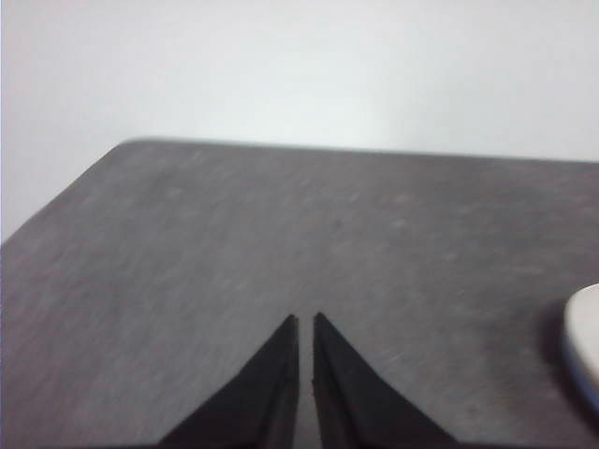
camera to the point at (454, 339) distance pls About 347 mm.
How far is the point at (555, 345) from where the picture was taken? About 348 mm.
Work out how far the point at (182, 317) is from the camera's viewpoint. About 348 mm.
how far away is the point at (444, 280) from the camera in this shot About 419 mm.
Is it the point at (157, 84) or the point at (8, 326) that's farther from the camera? The point at (157, 84).
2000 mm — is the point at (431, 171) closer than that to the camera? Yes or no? Yes.
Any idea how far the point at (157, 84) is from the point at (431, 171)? About 458 mm.
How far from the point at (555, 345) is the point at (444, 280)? About 107 mm.
